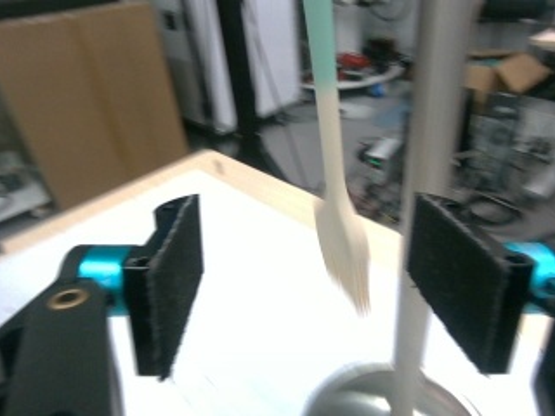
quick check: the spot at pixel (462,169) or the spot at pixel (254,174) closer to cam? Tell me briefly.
The spot at pixel (254,174) is in front.
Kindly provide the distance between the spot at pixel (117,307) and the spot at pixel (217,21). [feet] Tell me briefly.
About 4.9 feet, straight-line.
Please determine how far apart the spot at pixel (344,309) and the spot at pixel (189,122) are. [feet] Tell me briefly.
The distance is about 7.3 feet.
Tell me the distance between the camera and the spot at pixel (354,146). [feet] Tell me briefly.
7.2 feet or so.
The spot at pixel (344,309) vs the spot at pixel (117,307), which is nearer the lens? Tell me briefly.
The spot at pixel (117,307) is the nearer one.
